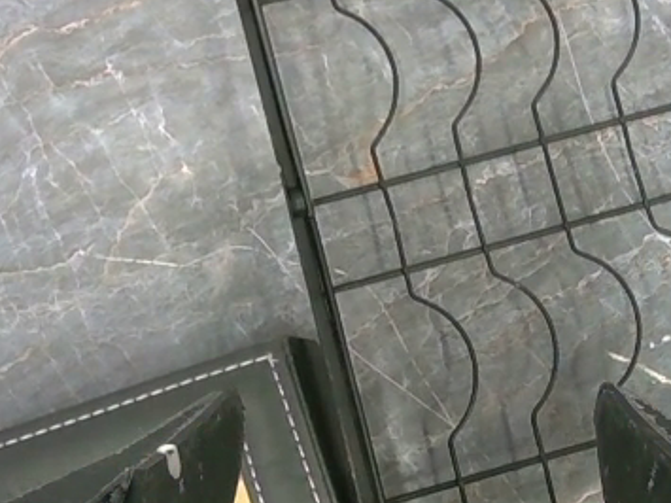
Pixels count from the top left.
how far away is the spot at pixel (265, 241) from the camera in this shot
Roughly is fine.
about 0.34 m
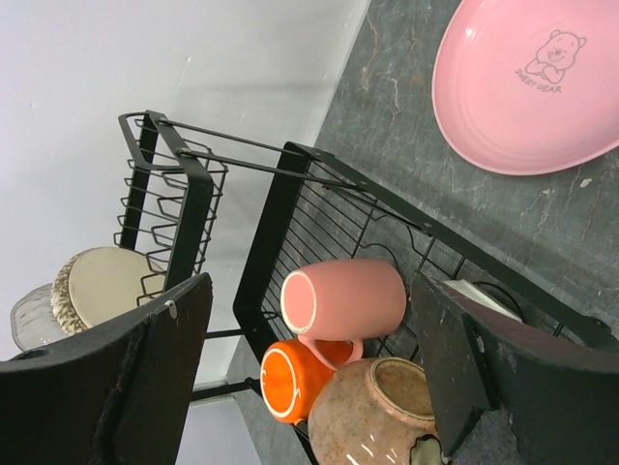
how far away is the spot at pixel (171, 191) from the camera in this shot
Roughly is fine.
about 0.54 m
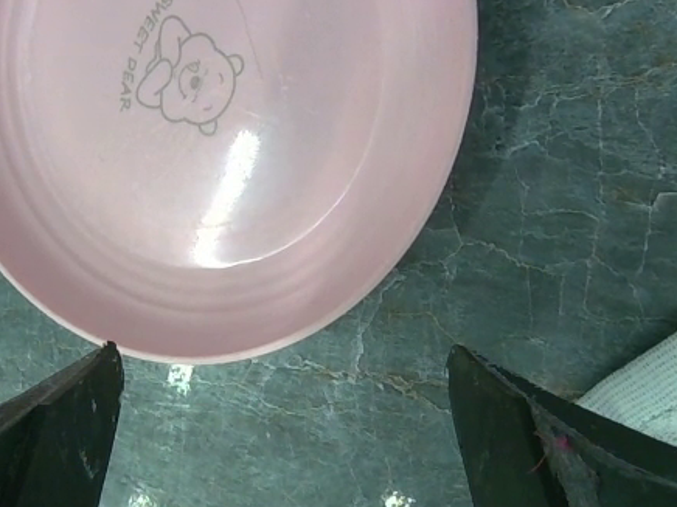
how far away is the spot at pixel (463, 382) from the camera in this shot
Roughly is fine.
about 0.14 m
